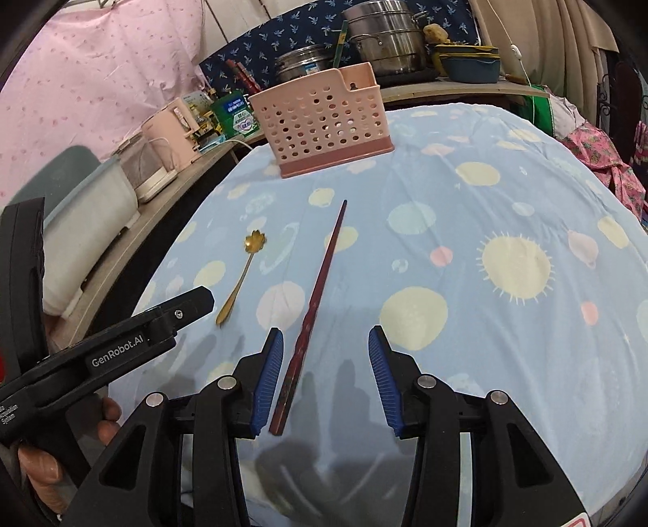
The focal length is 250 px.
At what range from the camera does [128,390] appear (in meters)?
0.189

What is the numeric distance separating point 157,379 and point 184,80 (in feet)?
4.627

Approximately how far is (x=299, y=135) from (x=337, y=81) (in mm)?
100

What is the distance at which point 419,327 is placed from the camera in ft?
0.497

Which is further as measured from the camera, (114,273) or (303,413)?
(114,273)

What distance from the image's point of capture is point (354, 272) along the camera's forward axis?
0.201 m

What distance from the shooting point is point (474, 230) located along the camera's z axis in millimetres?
186

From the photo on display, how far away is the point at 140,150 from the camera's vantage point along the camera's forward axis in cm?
62.2

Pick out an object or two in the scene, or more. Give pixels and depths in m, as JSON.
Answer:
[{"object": "dark red chopstick", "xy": [314, 312], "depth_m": 0.186}]

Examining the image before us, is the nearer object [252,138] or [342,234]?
[342,234]

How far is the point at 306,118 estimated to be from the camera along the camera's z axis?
30.8cm

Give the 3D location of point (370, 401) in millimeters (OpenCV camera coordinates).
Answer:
(26, 74, 130)

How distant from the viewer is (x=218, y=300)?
0.235 meters

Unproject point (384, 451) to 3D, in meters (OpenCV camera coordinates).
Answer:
(0.031, 0.096, 0.107)

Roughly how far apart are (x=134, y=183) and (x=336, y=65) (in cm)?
79.6

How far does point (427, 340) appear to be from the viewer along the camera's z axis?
14.4 cm

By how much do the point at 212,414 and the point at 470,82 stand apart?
97.2cm

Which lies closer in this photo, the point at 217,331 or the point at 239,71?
the point at 217,331
